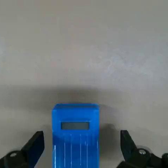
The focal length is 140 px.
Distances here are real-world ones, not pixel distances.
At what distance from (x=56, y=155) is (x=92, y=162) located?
0.132 ft

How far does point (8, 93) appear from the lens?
189mm

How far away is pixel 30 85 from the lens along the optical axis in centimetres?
18.6

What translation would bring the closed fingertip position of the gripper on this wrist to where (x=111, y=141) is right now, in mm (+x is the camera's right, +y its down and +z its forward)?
(38, 21, 21)

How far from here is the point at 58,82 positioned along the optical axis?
0.600 ft

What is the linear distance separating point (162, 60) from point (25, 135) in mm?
208

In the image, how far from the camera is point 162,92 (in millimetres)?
171

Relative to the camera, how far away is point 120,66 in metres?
0.17

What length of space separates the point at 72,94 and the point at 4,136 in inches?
4.35

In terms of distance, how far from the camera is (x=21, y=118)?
18.8cm

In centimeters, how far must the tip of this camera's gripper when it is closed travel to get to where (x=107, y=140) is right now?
4.4

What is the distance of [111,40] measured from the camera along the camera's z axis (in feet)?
0.58

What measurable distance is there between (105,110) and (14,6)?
0.19m

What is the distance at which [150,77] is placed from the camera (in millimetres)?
172

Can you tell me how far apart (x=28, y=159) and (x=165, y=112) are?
0.539 feet

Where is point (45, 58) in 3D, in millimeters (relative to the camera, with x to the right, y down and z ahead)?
(-51, -34, 184)

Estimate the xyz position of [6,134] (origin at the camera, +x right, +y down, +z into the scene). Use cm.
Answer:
(-10.7, 7.0, 19.0)

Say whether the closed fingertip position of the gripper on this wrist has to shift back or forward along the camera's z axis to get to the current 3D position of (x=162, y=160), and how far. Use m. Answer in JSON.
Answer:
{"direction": "back", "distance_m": 0.065}

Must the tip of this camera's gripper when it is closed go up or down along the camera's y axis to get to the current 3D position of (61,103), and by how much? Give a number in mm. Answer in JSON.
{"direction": "up", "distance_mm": 30}

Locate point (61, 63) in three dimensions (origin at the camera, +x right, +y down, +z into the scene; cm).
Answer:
(-2.9, -2.7, 18.2)

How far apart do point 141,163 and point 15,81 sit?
17.5 centimetres

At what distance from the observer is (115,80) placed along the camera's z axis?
17.6 centimetres
